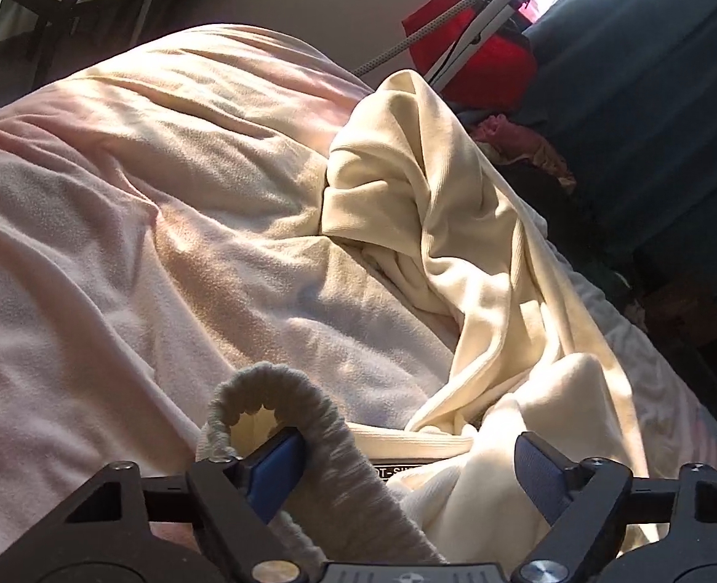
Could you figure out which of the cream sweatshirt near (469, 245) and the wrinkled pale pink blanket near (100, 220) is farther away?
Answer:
cream sweatshirt
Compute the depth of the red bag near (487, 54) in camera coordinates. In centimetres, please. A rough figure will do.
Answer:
112
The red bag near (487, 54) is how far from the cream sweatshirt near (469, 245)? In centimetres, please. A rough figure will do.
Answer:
101
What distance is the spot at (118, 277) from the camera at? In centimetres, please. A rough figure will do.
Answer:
22
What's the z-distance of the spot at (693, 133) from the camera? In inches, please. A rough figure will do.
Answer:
52
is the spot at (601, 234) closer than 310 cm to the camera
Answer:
yes
